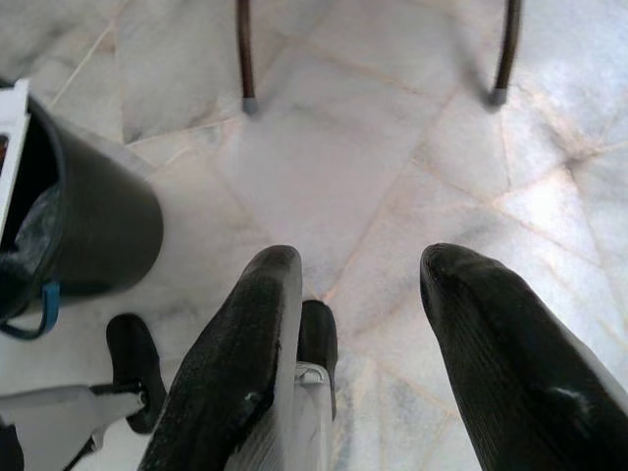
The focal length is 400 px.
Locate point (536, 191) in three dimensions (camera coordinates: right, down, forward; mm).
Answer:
(370, -64, 647)

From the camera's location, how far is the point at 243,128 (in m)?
0.710

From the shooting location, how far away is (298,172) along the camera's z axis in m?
0.691

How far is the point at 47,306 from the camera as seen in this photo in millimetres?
417

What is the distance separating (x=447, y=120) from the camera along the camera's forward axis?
2.198 ft

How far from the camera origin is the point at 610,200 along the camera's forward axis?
25.06 inches

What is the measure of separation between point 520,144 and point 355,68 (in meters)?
0.309

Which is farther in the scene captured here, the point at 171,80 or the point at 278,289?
the point at 171,80

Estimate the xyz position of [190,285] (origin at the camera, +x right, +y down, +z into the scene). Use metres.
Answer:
(-0.211, 0.096, 0.694)

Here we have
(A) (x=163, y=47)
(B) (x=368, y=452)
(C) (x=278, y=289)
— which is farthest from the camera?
(A) (x=163, y=47)

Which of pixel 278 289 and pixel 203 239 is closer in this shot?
pixel 278 289

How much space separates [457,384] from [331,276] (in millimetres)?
584

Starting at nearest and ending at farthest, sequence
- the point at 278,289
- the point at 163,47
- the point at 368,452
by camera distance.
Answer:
the point at 278,289, the point at 368,452, the point at 163,47

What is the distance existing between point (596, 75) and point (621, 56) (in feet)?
0.164

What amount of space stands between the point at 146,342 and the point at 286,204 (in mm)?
330

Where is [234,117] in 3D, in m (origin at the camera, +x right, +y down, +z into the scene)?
(-0.139, -0.204, 0.713)

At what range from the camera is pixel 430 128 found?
672mm

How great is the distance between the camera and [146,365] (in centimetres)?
65.1

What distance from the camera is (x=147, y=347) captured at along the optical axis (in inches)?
26.01

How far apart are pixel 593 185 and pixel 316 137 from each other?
46.4 cm

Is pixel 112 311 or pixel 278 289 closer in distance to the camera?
pixel 278 289

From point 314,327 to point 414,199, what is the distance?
0.267 meters

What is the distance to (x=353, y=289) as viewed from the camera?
0.655 meters
